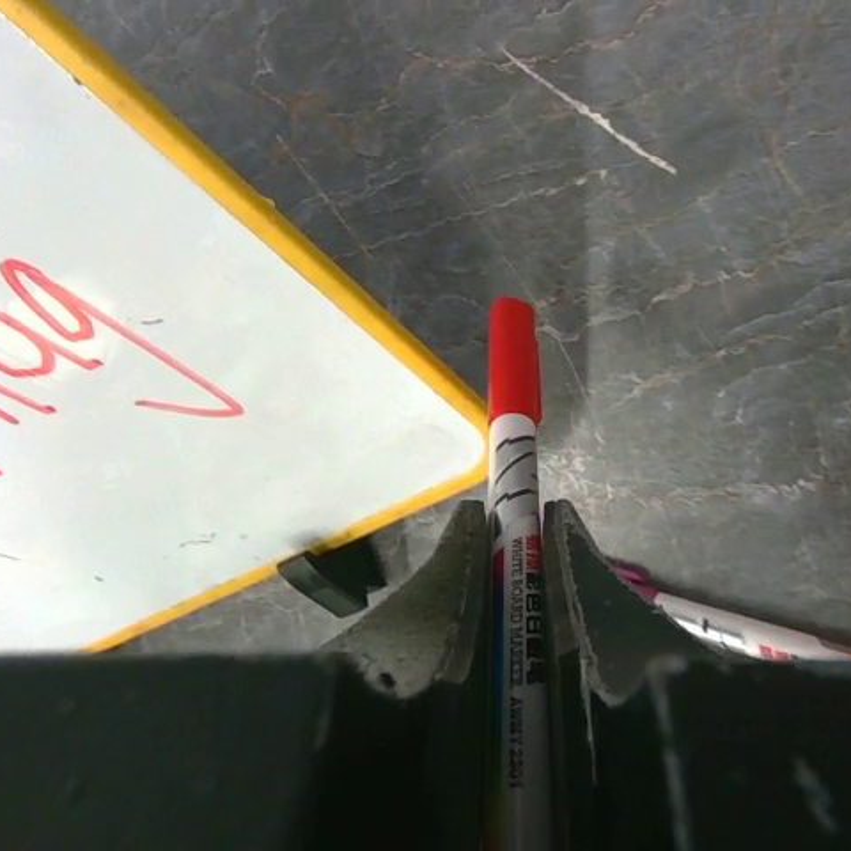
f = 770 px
- Is the whiteboard marker at <518, 796> at a distance of less than 5.7 inches from the tips of the gripper fingers? Yes or no?
- yes
